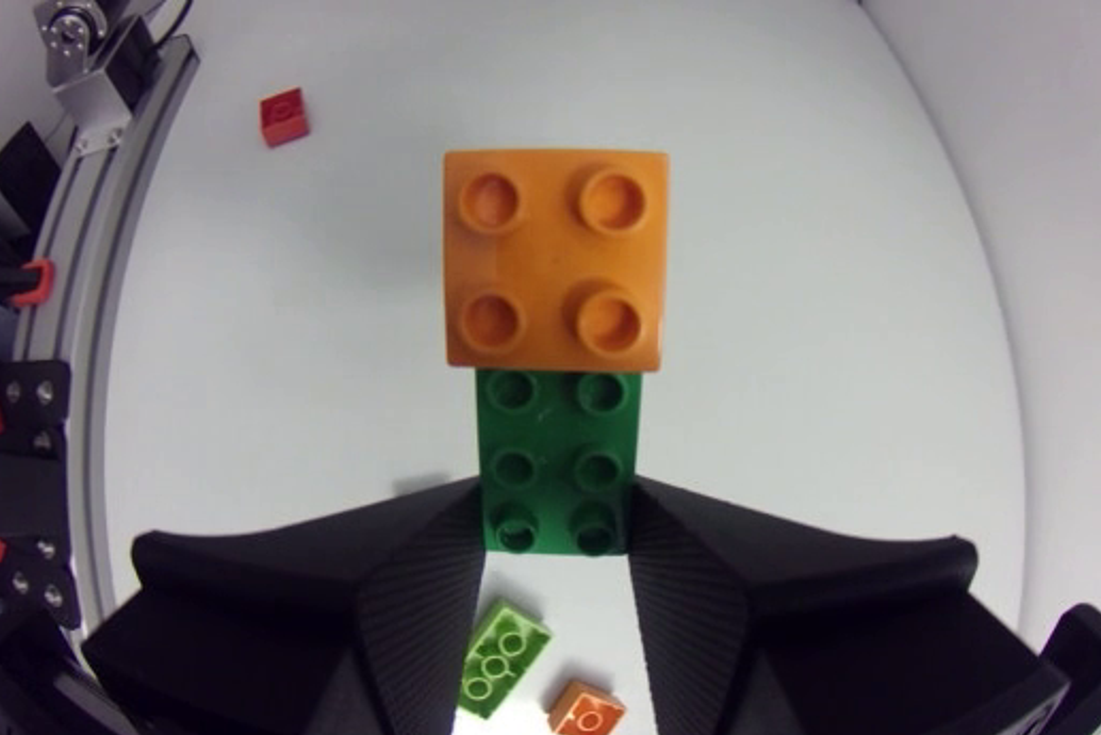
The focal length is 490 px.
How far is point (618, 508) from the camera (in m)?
0.099
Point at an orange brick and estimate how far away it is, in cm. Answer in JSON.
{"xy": [554, 263], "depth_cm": 6.9}
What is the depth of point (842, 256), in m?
0.353
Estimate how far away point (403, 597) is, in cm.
5.4
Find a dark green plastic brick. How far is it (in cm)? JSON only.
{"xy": [556, 429], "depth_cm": 9.2}
